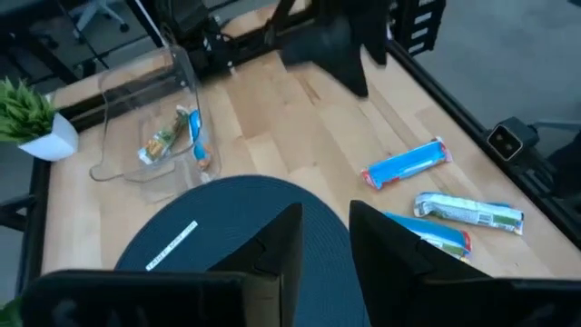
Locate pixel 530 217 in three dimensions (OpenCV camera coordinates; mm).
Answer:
(316, 68, 386)

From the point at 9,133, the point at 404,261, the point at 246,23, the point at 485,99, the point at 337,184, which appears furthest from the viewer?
the point at 485,99

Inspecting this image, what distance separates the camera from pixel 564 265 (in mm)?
351

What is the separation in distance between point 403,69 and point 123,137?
57.8 centimetres

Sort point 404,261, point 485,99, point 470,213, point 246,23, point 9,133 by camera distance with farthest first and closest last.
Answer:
point 485,99
point 246,23
point 9,133
point 470,213
point 404,261

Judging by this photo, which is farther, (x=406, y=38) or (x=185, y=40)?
(x=406, y=38)

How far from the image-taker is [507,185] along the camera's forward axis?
41.3 cm

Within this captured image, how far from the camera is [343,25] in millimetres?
239

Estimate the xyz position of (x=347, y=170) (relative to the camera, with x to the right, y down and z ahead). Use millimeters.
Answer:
(86, 6, 470)

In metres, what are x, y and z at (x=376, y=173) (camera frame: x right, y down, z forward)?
(0.123, 0.011, 0.435)

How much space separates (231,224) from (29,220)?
37.3 cm

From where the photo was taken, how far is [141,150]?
534 mm

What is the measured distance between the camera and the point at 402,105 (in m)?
0.519

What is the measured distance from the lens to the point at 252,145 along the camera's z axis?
20.86 inches

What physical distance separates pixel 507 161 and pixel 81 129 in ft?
2.623

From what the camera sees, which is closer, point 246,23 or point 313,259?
point 313,259

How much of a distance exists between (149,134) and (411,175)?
19.69 inches

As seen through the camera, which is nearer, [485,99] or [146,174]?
[146,174]

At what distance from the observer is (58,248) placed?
0.488m

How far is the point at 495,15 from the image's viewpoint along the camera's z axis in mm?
1760

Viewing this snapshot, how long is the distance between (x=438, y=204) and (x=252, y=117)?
35.5 cm

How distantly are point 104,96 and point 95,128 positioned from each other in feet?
0.246

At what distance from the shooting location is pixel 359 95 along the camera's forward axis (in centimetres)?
31.2
